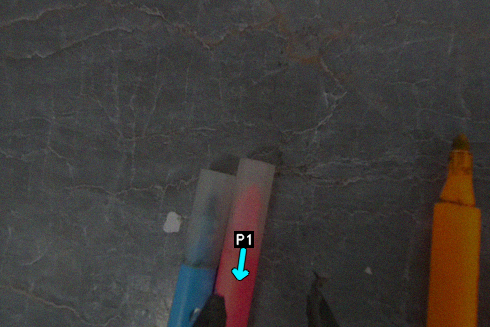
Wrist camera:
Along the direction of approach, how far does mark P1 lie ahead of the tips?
18 mm
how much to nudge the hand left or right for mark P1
left 8 mm
